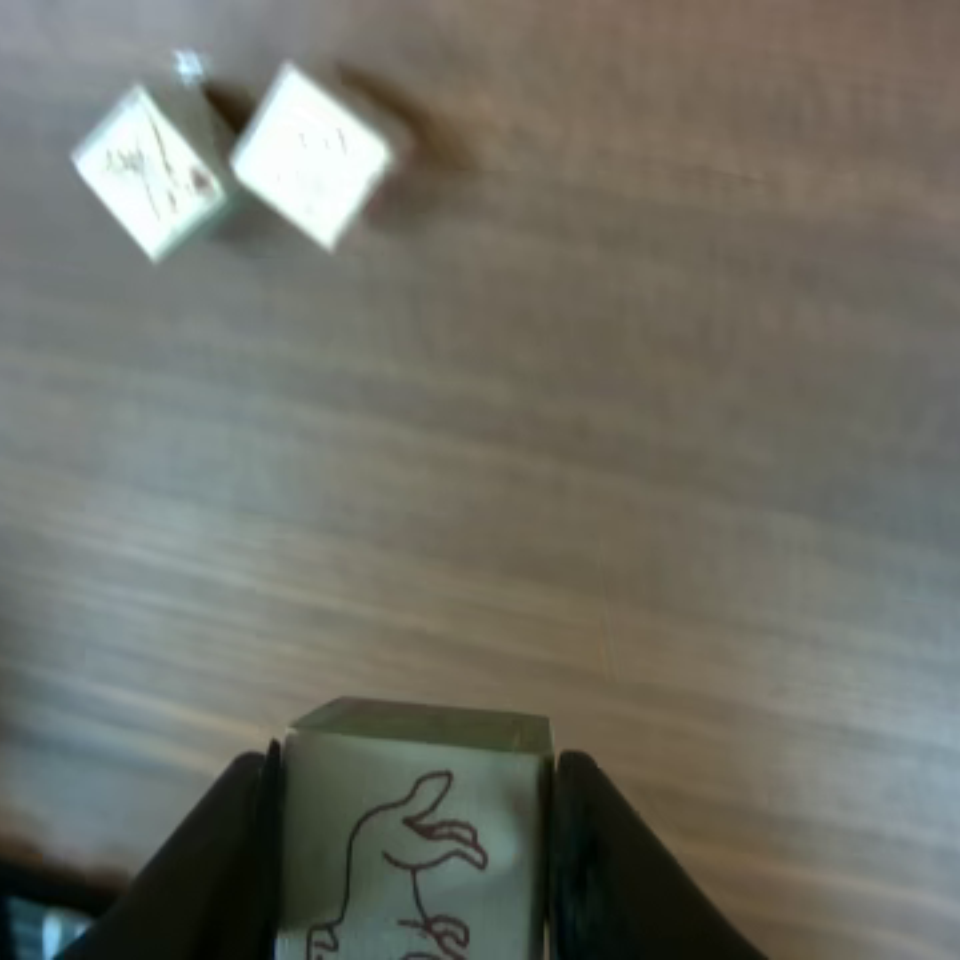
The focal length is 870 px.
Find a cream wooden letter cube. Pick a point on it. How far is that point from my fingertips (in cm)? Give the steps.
Where the fingertips would meet: at (416, 796), depth ≈ 9.5 cm
Cream wooden letter cube: at (324, 145), depth ≈ 20.3 cm
Ahead = object depth - fingertip depth = 20.3 - 9.5 = 10.8 cm
Right of the fingertips ≈ -2.2 cm
Down from the fingertips ≈ -11.3 cm
Straight-line distance = sqrt(ahead^2 + right^2 + down^2) = sqrt(10.8^2 + (-2.2)^2 + (-11.3)^2) = 15.8 cm
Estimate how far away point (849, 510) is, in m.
0.25
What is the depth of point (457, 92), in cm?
22.0
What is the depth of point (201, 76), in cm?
23.0
